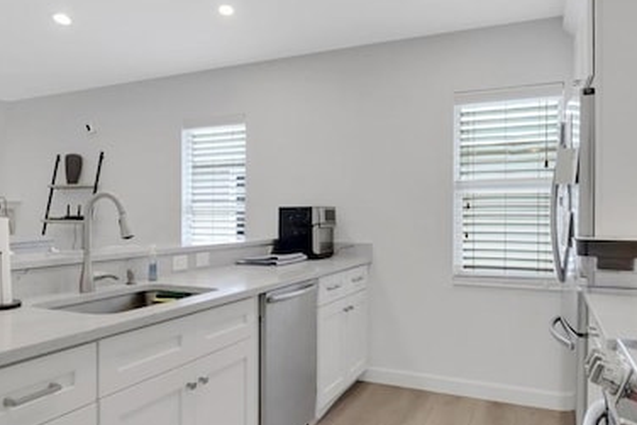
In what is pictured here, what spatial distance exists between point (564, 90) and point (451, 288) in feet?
4.95

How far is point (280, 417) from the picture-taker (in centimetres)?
245

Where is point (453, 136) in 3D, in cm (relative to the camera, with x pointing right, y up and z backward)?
(95, 55, -373)

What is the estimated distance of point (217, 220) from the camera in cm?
460

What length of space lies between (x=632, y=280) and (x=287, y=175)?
2.58m

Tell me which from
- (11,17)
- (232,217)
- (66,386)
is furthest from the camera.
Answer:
(232,217)

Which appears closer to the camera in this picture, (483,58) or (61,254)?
(61,254)

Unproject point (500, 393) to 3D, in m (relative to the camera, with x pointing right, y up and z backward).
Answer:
(1.24, -1.26, -3.54)

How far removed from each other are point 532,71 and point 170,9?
2.50 m

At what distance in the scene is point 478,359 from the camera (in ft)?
11.9

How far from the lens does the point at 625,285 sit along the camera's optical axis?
92.8 inches

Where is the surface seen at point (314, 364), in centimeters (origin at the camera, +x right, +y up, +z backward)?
(-4, -88, -282)

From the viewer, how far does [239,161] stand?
4483mm

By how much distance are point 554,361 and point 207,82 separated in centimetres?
358

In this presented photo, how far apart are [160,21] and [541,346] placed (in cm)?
349

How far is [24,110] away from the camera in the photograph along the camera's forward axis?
549 cm

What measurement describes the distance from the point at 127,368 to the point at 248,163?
305 cm

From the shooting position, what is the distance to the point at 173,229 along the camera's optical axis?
4.71m

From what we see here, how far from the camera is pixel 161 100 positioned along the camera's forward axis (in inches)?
188

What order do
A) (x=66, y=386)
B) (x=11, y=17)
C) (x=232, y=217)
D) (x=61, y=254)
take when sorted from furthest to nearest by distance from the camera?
1. (x=232, y=217)
2. (x=11, y=17)
3. (x=61, y=254)
4. (x=66, y=386)

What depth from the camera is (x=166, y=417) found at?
164 cm

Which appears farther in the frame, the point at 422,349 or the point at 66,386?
the point at 422,349

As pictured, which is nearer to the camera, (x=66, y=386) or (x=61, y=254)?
(x=66, y=386)
